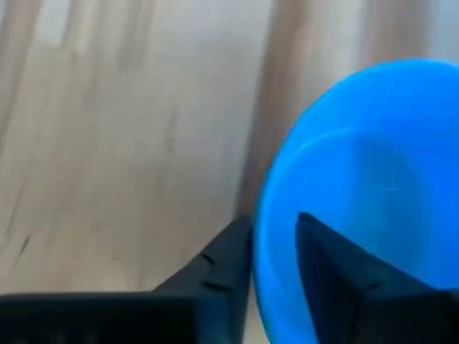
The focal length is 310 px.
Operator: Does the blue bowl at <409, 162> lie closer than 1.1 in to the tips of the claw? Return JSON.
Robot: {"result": false}
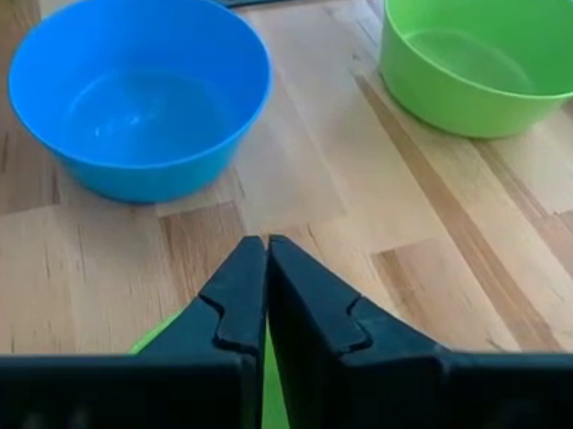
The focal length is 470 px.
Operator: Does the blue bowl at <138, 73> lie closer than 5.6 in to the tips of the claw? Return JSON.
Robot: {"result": false}
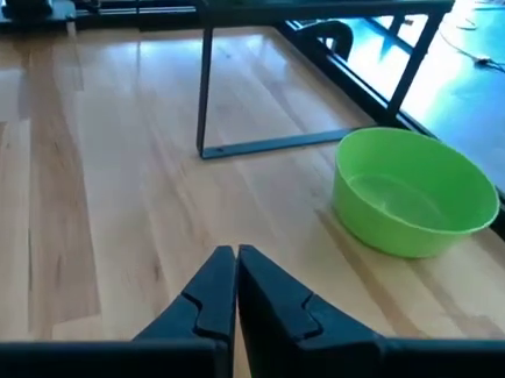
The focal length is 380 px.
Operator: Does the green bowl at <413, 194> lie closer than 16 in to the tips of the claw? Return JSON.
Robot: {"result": true}
